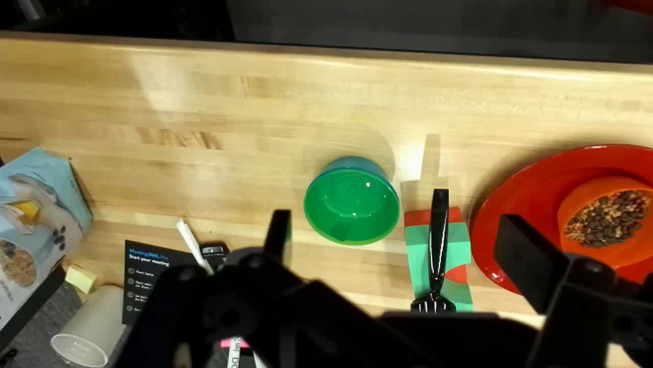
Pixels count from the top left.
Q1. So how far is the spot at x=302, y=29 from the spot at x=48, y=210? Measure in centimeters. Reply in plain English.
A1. Close to 110.9 cm.

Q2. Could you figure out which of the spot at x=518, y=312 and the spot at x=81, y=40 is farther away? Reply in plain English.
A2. Farther: the spot at x=518, y=312

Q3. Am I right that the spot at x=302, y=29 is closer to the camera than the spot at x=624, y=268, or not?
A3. No

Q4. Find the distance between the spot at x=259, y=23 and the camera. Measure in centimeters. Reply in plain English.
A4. The camera is 140.6 cm from the spot at x=259, y=23.

